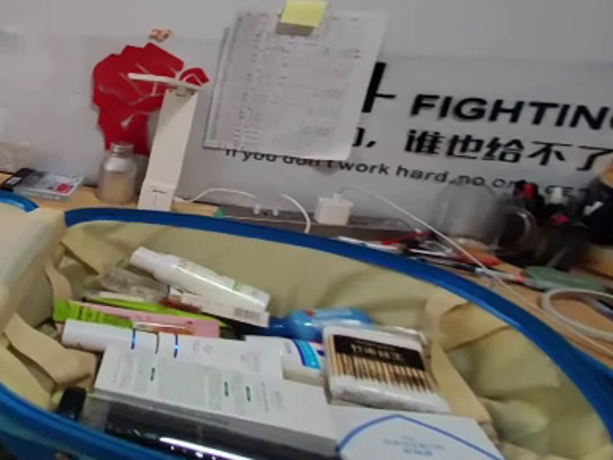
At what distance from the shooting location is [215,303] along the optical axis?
53.9 cm

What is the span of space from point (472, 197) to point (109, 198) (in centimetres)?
55.1

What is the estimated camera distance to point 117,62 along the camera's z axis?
2.428ft

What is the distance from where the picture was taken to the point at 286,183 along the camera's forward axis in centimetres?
90.9

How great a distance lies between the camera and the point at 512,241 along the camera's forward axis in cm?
89.9

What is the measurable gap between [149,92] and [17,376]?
1.981 ft

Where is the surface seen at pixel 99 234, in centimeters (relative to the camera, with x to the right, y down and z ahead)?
(-21.3, 1.9, 54.7)

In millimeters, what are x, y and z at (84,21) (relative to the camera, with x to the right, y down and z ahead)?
(-521, -697, 1124)

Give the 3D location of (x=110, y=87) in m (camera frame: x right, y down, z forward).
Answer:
(-0.294, -0.295, 0.763)

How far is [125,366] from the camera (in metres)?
0.428

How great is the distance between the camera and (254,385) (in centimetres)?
45.9

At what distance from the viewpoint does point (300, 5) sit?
0.709m

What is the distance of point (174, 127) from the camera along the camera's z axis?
79.0 cm

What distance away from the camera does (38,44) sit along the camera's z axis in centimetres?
91.0
